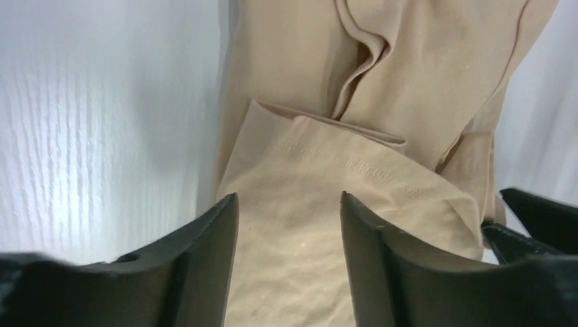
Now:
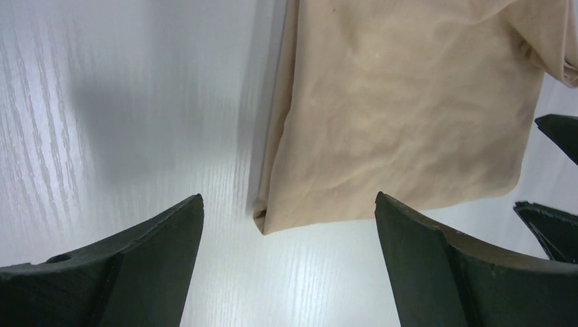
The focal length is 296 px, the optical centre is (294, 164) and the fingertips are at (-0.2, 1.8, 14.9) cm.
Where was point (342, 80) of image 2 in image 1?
[266, 273]
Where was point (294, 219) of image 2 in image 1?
out of view
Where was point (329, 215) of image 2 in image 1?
out of view
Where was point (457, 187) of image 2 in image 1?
out of view
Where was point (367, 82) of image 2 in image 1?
[295, 264]
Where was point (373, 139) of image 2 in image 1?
[307, 307]
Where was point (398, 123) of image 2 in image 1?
[335, 286]
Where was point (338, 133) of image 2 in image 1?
[265, 319]
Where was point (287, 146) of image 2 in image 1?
out of view
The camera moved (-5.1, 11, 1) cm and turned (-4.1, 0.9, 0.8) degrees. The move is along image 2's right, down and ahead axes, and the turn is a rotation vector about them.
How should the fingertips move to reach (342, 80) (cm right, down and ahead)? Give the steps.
In image 1: (266, 273)
Lens distortion: small
Corrected for the turn = (266, 273) rotated by (4.1, -0.9, -0.8) degrees = (263, 250)
Disparity in y = 250 - 80 = 170 px
Pixels from centre = 250 - 164 = 86 px
Depth = (focal length * move down - pixels from centre * move ahead) / disparity = (296 * 11 - 86 * 1) / 170 = (3256 - 86) / 170 = 3170 / 170 = 18.6 cm
Right of the camera = (x - centre x) * depth / focal length = (342 - 294) * 18.6 / 296 = 3.0 cm
Down from the camera = (y - centre y) * depth / focal length = (80 - 164) * 18.6 / 296 = -5.3 cm
From the fingertips = (right, down, depth) - fingertips = (3.0, -5.3, 18.6) - (-0.2, 1.8, 14.9) = (3.2, -7.1, 3.7) cm
Between the fingers? no
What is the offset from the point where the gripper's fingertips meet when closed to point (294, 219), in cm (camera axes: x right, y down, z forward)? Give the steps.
In image 1: out of view, so can't triangulate
Depth: about 19.8 cm
Right of the camera = (x - centre x) * depth / focal length = (294 - 294) * 19.8 / 296 = 0.0 cm
Down from the camera = (y - centre y) * depth / focal length = (219 - 164) * 19.8 / 296 = 3.7 cm
From the fingertips = (right, down, depth) - fingertips = (0.0, 3.7, 19.8) - (-0.2, 1.8, 14.9) = (0.2, 1.9, 4.9) cm
Between the fingers? no
